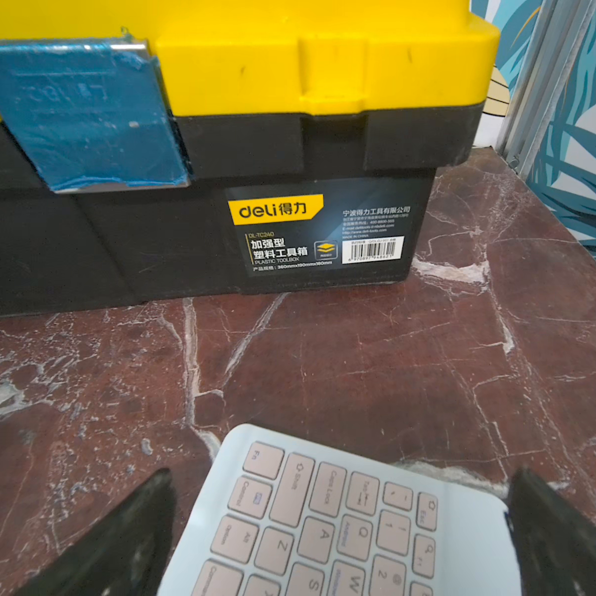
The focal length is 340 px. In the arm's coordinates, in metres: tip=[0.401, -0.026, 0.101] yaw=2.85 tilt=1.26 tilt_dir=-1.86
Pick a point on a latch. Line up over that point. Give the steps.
Latch: at (77, 109)
Spot straight below the gripper: (338, 549)
Gap right in the picture ≈ -0.109 m
Gap up in the picture ≈ 0.113 m
Picture right, in the arm's axes = (cos(yaw), sin(yaw)) = (cos(2.85), sin(2.85)) = (-0.958, 0.287)
Picture up, in the arm's axes = (-sin(yaw), cos(yaw)) = (-0.287, -0.958)
Move = gap right × picture right + gap up × picture up = -0.109 × (-0.958, 0.287) + 0.113 × (-0.287, -0.958) = (0.072, -0.140) m
Goal = tip + move = (0.401, -0.026) + (0.072, -0.140) = (0.473, -0.166) m
Distance to move = √(0.072² + (-0.140)²) = 0.157 m
Lined up before moving (within 0.02 m)? 0.157 ≥ 0.02, so no
